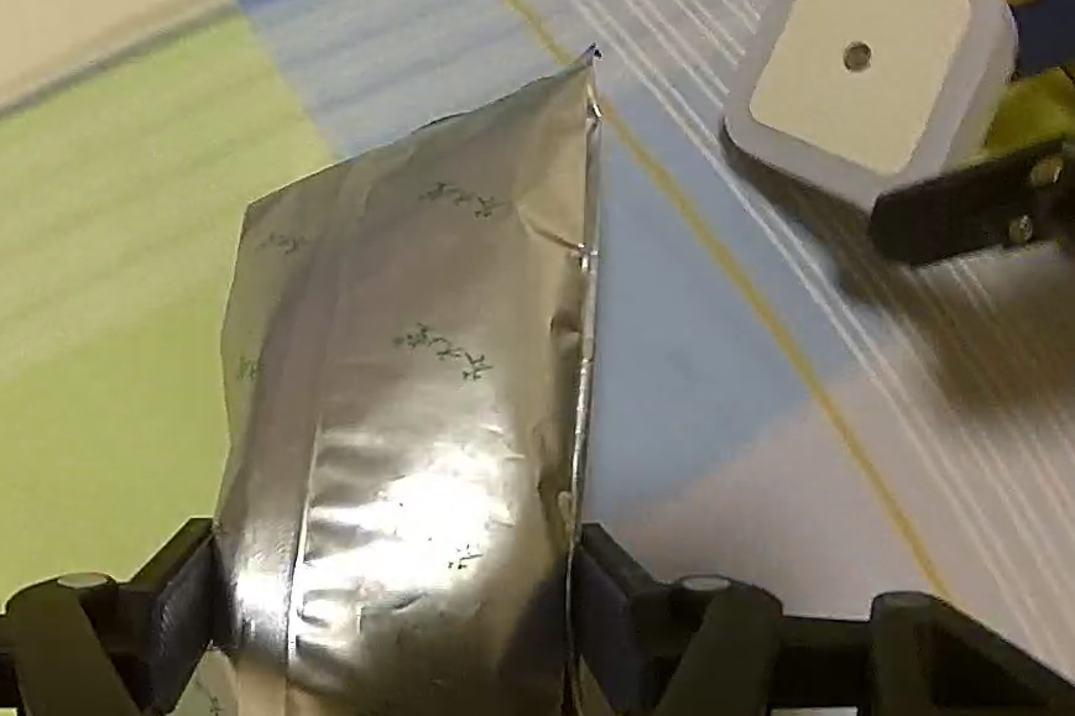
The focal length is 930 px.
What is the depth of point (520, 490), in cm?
12.7
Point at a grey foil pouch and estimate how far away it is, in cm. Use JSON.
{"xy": [412, 293], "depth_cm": 13.8}
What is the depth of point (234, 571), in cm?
12.4
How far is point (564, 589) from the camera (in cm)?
12.7
